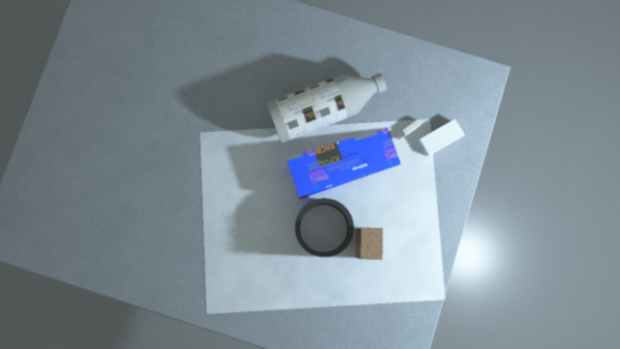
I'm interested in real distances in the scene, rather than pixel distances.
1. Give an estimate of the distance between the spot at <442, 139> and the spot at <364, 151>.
5.0 inches.
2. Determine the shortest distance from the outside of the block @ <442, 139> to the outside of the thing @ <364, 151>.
1.6 inches.
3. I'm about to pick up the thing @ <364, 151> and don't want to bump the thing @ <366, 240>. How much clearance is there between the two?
3.0 inches.
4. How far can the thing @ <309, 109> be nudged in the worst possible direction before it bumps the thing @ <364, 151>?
1.0 inches.
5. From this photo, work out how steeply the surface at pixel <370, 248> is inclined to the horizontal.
0°.
